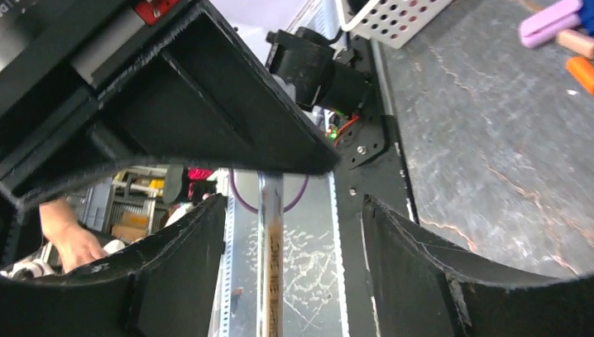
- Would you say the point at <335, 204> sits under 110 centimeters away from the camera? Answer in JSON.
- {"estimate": true}
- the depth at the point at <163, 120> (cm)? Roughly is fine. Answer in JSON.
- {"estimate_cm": 14}
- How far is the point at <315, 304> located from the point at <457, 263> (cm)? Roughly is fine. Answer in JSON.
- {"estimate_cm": 42}
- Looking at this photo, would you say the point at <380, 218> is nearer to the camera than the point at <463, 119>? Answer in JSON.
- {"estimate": true}
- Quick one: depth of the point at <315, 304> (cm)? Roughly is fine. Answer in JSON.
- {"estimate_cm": 47}
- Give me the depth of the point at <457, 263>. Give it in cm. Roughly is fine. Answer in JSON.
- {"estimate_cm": 8}
